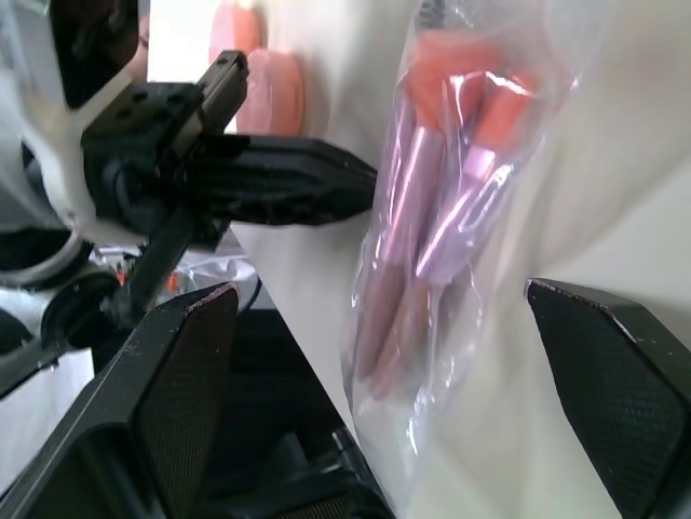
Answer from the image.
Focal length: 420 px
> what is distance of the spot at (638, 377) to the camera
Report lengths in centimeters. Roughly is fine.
~6 centimeters.
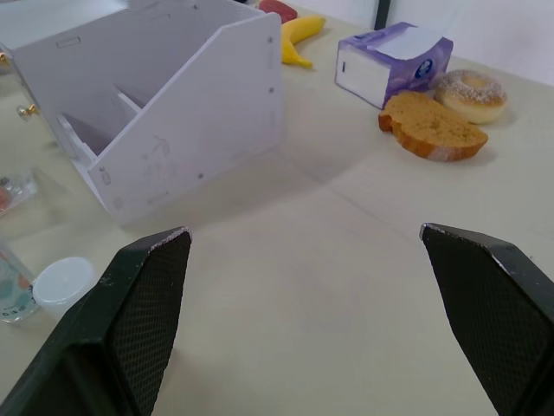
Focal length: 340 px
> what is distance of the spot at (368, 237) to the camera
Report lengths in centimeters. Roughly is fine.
~29 centimeters.
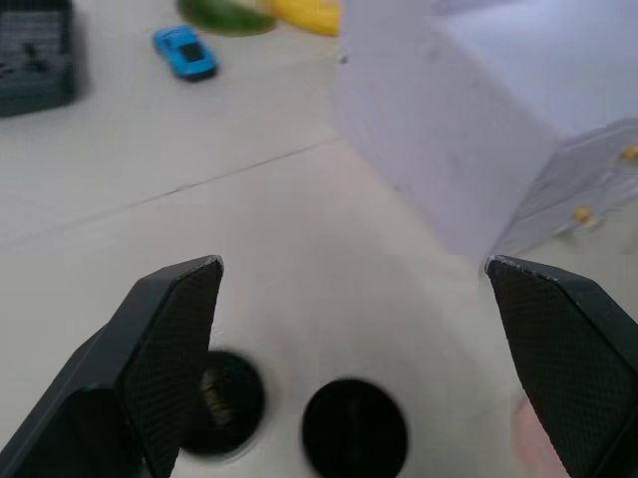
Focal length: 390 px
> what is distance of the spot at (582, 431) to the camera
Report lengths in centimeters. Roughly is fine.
~7 centimeters.
